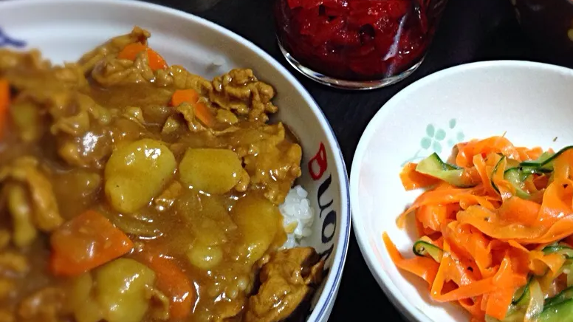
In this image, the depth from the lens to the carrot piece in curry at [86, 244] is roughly 27.3cm.
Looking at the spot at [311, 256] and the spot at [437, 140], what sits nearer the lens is the spot at [311, 256].
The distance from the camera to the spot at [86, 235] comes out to 27.3cm.
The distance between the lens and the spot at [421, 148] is 40.6cm.
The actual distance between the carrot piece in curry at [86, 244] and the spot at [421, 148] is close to 18.5cm.
